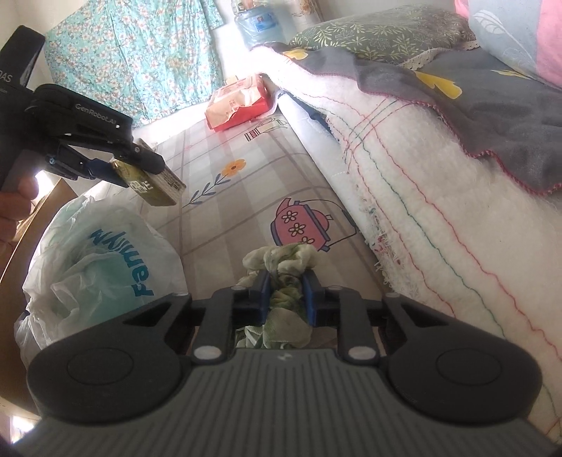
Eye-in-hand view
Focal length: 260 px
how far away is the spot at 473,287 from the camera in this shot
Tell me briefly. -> Somewhere near 0.095 m.
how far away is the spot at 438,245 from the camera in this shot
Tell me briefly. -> Somewhere near 0.118 m.
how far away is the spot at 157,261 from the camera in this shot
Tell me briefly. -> Somewhere near 0.195 m.
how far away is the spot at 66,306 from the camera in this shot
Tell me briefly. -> Somewhere near 0.133 m.
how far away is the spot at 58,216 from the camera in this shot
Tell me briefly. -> Somewhere near 0.195 m.
